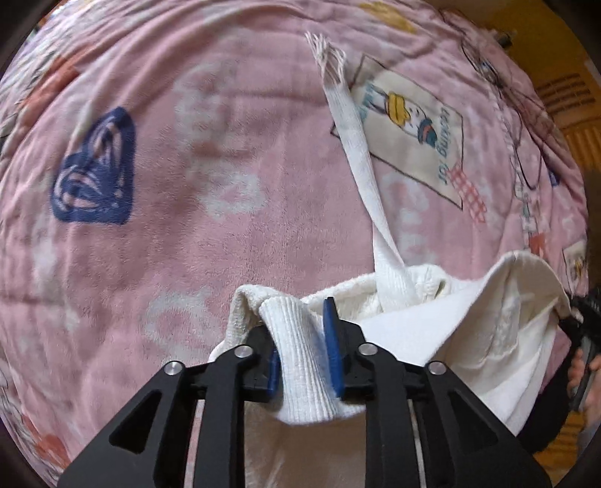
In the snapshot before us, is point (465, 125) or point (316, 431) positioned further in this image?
point (465, 125)

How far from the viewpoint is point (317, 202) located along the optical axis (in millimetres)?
167

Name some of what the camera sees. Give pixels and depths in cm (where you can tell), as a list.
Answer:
- long white string (360,149)
- pink blanket (187,225): 14.3 cm

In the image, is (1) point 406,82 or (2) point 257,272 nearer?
(2) point 257,272

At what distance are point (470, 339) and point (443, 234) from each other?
0.344ft

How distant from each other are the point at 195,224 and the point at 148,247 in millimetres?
39

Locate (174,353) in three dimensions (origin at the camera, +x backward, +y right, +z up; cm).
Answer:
(-13.1, -8.9, -7.2)

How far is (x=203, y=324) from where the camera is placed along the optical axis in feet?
0.45

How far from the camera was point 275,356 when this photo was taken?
3.14 inches

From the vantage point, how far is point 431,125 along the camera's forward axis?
217mm

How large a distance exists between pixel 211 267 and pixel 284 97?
0.497ft

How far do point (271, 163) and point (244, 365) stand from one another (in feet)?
0.45

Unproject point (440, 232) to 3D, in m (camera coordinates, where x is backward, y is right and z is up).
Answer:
(-0.196, 0.135, 0.016)

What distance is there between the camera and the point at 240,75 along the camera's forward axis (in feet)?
0.52

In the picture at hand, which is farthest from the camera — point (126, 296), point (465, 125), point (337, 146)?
point (465, 125)

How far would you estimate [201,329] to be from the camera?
0.451 feet

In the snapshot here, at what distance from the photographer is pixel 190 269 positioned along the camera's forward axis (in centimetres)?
14.1

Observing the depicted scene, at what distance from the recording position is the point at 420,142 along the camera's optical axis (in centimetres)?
20.7
